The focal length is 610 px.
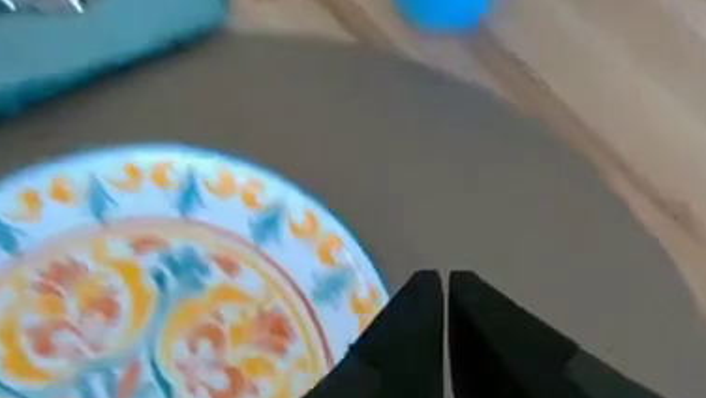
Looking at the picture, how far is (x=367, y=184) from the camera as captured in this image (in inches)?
10.03

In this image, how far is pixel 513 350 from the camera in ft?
0.235

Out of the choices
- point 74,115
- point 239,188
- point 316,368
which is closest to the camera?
point 316,368

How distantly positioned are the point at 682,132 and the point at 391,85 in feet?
0.437

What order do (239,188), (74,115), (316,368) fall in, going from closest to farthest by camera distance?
1. (316,368)
2. (239,188)
3. (74,115)

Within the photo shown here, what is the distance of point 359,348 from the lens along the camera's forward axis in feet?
0.241

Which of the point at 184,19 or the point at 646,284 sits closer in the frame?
the point at 646,284

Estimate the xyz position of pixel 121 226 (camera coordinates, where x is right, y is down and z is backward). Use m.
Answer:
(-0.089, 0.011, -0.239)

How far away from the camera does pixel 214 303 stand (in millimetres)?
222

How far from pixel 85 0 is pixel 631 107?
0.272m

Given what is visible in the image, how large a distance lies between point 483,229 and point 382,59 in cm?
10.2

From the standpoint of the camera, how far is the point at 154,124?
27.7 centimetres

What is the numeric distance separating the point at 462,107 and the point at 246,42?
0.112m

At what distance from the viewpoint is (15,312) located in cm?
22.3

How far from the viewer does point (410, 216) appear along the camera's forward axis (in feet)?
0.806

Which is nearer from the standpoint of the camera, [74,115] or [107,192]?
[107,192]

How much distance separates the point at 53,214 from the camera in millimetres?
239

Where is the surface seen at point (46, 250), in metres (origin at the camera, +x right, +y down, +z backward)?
(-0.116, 0.020, -0.235)

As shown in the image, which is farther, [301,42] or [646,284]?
[301,42]

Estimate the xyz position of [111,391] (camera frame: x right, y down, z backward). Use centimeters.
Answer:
(-8.1, 6.5, -20.8)

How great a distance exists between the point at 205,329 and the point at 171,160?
0.230 ft

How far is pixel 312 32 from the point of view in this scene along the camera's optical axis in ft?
0.997

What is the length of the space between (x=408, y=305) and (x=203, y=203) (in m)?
0.167
